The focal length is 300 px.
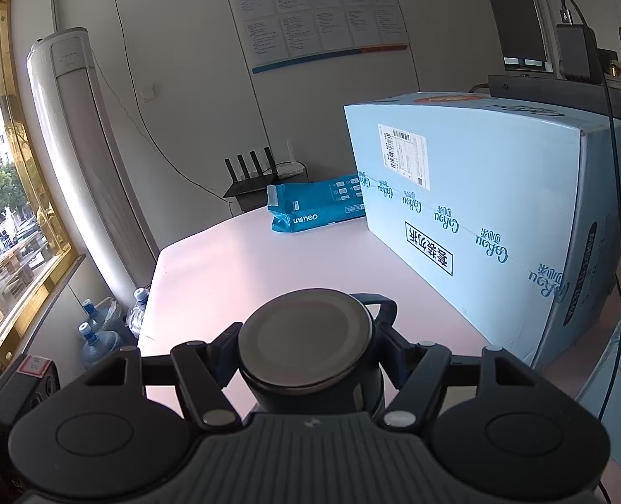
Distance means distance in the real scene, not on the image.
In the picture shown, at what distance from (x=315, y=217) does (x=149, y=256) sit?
3.853ft

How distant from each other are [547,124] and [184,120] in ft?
6.00

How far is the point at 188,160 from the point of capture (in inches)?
66.52

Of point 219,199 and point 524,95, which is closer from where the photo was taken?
point 524,95

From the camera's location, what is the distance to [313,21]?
155.8cm

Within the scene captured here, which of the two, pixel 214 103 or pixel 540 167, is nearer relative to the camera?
pixel 540 167

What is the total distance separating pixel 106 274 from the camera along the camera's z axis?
4.486ft

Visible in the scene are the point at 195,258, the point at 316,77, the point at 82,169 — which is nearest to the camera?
the point at 195,258

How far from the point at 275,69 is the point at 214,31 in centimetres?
46.0

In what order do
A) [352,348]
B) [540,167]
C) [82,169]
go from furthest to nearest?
[82,169] → [540,167] → [352,348]

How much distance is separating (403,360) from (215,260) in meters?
0.69

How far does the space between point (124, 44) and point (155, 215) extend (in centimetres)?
112.0

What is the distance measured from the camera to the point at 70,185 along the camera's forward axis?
3.610ft

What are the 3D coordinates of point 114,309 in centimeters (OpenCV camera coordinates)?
(-101.9, 29.7, 135.0)

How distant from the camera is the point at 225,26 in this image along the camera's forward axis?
1.42 metres

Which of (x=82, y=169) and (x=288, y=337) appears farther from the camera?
(x=82, y=169)

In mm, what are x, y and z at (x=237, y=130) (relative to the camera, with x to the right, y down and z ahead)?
(-438, -735, 1719)

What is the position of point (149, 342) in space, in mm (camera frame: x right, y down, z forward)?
(-302, 169, 502)

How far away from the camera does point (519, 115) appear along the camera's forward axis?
0.19 metres

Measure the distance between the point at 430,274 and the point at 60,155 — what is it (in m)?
1.53

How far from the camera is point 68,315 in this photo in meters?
1.23

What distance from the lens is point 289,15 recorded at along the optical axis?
149.8 centimetres

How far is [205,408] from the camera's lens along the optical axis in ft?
0.20
